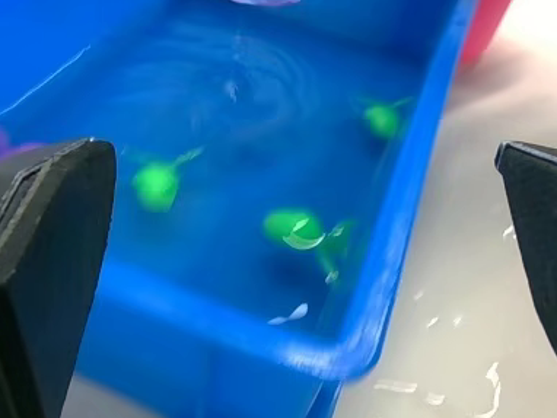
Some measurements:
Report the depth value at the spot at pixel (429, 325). 22.5 centimeters
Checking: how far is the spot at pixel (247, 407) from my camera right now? 15.9 centimeters
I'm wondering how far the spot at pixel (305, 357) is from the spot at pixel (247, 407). 3.7 centimeters
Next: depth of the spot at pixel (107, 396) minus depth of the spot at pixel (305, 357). 5.6 centimeters
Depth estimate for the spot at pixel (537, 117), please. 37.1 centimeters
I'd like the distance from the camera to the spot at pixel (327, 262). 22.8 centimeters
